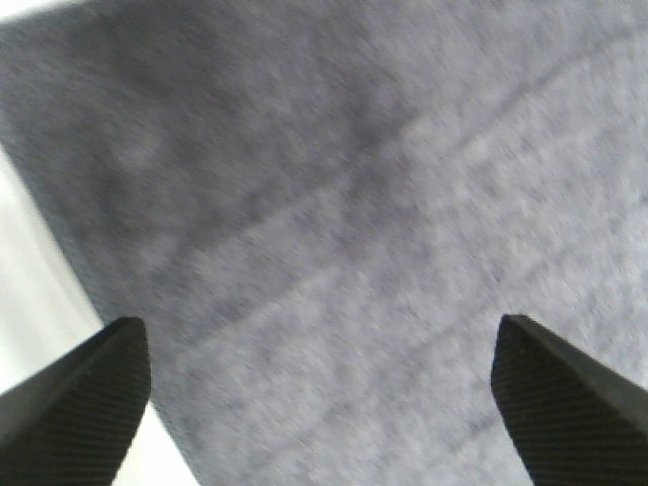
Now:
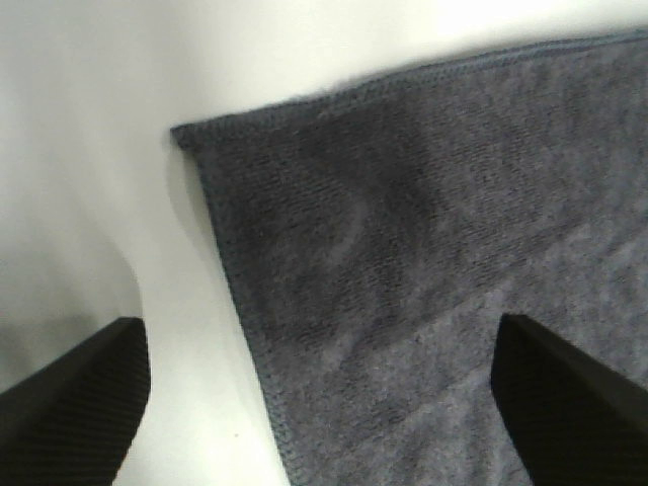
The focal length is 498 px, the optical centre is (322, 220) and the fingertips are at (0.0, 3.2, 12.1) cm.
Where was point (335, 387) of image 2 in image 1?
[166, 288]
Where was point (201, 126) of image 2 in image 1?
out of view
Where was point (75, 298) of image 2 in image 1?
out of view
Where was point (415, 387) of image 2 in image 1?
[256, 286]
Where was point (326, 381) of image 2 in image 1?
[154, 282]
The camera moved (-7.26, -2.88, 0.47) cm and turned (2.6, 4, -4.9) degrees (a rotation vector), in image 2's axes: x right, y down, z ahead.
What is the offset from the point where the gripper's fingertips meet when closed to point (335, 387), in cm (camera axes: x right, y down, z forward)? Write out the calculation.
Same point in image 1: (166, 288)
Lens distortion: small
Corrected for the turn = (166, 288) rotated by (-2.6, -4, 4.9) degrees = (119, 298)
Parallax in x = 119 − 335 = -216 px
Pixels from centre = 119 − 322 = -203 px
Depth = (focal length × move right − pixels from centre × move ahead) / parallax = (498 × (-7.26) − (-203) × 0.47) / (-216) = (-3615.48 − (-95.41)) / (-216) = -3520.07 / (-216) = 16.3 cm
Right of the camera = (x − centre x) × depth / focal length = (335 − 322) × 16.3 / 498 = 0.4 cm
Down from the camera = (y − centre y) × depth / focal length = (387 − 220) × 16.3 / 498 = 5.5 cm
Offset = (right, down, depth) − fingertips = (0.4, 5.5, 16.3) − (0.0, 3.2, 12.1) = (0.4, 2.3, 4.2) cm
Between the fingers? no
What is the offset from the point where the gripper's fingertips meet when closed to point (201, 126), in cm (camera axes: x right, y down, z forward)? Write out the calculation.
Same point in image 1: out of view, so can't triangulate
Depth ≈ 13.2 cm
Right of the camera = (x − centre x) × depth / focal length = (201 − 322) × 13.2 / 498 = -3.2 cm
Down from the camera = (y − centre y) × depth / focal length = (126 − 220) × 13.2 / 498 = -2.5 cm
Offset = (right, down, depth) − fingertips = (-3.2, -2.5, 13.2) − (0.0, 3.2, 12.1) = (-3.2, -5.7, 1.1) cm
Between the fingers? no
